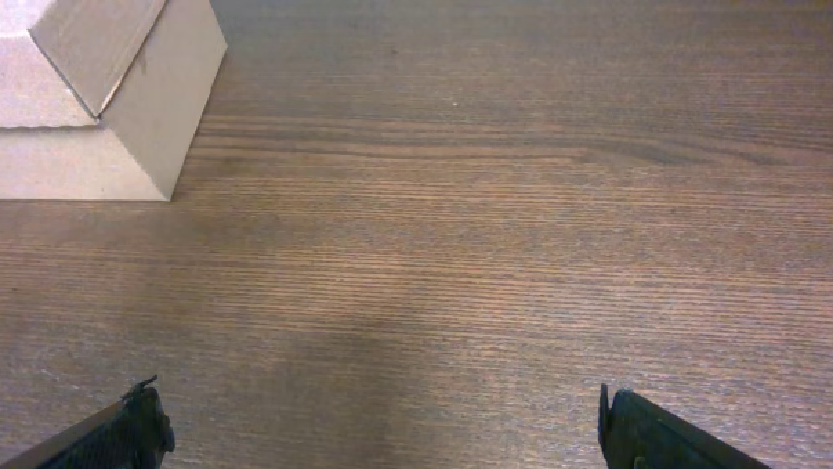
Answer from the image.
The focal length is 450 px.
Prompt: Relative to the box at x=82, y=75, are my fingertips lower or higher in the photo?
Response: Lower.

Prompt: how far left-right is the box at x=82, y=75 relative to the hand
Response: 123 millimeters to the left.

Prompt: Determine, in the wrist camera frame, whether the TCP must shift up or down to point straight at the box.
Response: Up.

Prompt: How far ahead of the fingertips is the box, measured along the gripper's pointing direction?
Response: About 118 millimeters.

